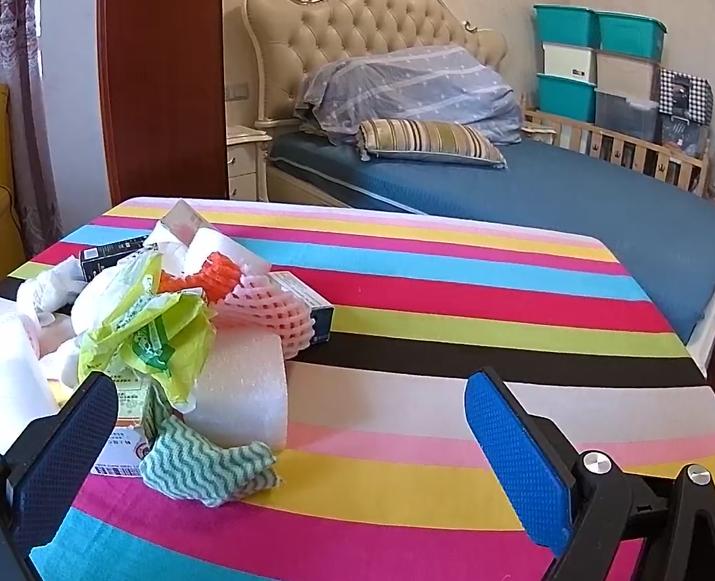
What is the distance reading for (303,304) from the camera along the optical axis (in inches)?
11.50

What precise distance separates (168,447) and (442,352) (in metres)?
0.229

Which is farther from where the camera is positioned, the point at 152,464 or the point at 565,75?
the point at 565,75

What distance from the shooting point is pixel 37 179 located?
53.99 inches

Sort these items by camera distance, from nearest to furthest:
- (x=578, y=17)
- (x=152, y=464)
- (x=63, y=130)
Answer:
(x=152, y=464), (x=63, y=130), (x=578, y=17)

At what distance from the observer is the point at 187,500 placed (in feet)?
0.674

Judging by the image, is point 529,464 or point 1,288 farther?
point 1,288

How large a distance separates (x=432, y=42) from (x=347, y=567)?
277.2 centimetres

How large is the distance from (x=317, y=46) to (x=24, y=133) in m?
1.523

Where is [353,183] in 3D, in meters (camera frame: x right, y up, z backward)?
(-0.012, 0.397, -1.533)

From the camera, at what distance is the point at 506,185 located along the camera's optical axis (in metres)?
1.306

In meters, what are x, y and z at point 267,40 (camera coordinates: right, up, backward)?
(-0.414, 1.240, -1.781)

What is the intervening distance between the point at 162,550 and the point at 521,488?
0.189 metres

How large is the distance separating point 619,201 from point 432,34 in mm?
1695

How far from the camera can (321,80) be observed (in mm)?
1720

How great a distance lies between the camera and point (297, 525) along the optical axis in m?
0.202

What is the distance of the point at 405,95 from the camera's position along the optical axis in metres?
1.800

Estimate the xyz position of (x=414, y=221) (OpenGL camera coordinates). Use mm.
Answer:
(84, 98, -600)

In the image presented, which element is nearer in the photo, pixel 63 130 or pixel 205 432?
pixel 205 432

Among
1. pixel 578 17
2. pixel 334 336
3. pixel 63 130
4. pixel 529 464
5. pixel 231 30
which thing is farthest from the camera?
pixel 578 17

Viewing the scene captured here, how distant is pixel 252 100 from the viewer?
196.2 cm

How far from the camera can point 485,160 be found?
4.850ft

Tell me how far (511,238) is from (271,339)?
1.396 ft
